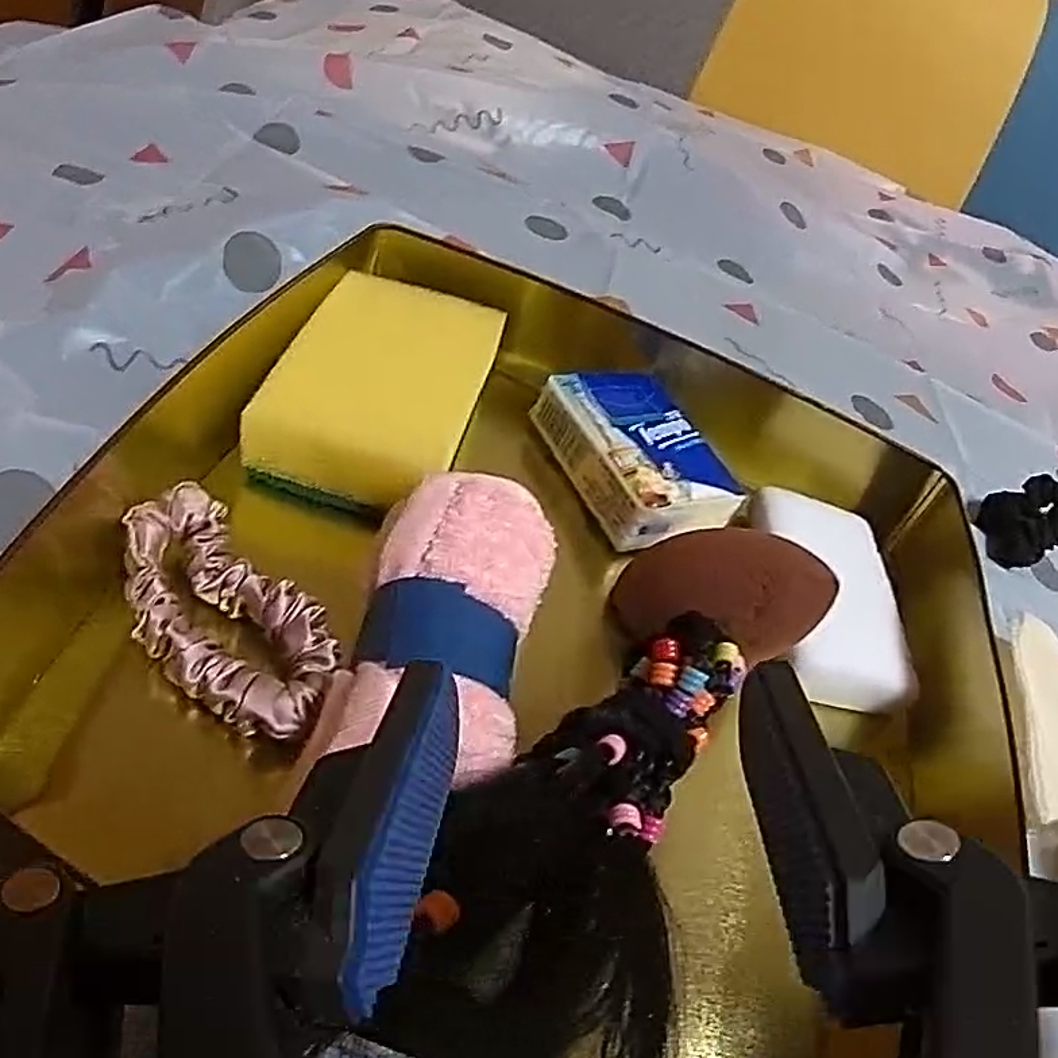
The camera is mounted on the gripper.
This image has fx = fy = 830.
**Is the yellow sponge near 363,409 wider than 1 inch across?**
yep

**The gold tray near 34,695 stays put; to reach it, must the yellow sponge near 363,409 move farther from the camera or closer to it?**
closer

**Does moving the white sponge near 852,664 to where the gold tray near 34,695 is mean moving it farther from the camera or closer to the camera?**
closer

**What horizontal direction, left or right, takes the white sponge near 852,664 to the yellow sponge near 363,409 in this picture?**
left

**In the wrist camera image, does the yellow sponge near 363,409 need to be moved right or left to be at the gold tray near 34,695?**
left

**As the frame is displayed, does the yellow sponge near 363,409 sit down or up from the white sponge near 852,664?**
up

**Within the camera frame, is the gold tray near 34,695 situated up or down from the yellow sponge near 363,409?**
down

